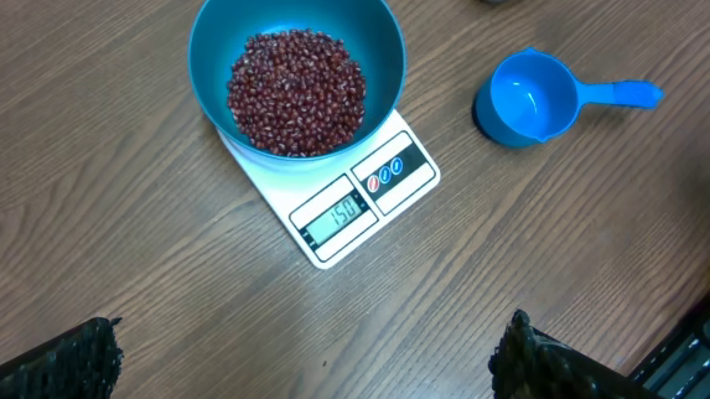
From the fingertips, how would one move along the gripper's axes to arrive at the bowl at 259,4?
4.8 centimetres to the left, 7.1 centimetres up and 31.5 centimetres forward, relative to the hand.
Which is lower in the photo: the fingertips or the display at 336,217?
The fingertips are lower in the photo.
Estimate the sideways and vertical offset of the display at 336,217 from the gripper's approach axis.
In the tool frame, pointing the fingers straight at the display at 336,217 calls for a shift of 2.0 centimetres to the right and 10.8 centimetres down.
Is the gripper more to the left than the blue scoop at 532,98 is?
Yes.
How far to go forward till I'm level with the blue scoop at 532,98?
Approximately 34.9 centimetres.
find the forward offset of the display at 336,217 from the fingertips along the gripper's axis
25.8 centimetres in the pointing direction.
